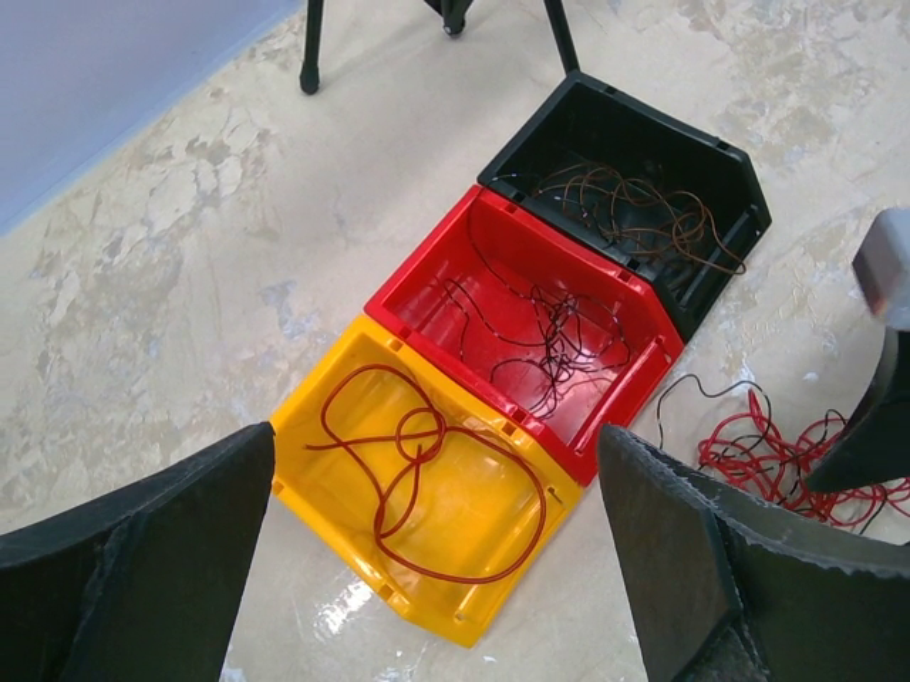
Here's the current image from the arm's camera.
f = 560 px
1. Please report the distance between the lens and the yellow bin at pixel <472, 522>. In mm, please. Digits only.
380
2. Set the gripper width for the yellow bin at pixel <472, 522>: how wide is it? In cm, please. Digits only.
11.8
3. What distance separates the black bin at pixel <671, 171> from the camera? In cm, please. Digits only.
41.7
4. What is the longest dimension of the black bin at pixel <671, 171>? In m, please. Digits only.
0.185
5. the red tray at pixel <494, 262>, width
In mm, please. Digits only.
118
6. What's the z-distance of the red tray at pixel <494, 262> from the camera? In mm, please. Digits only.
444
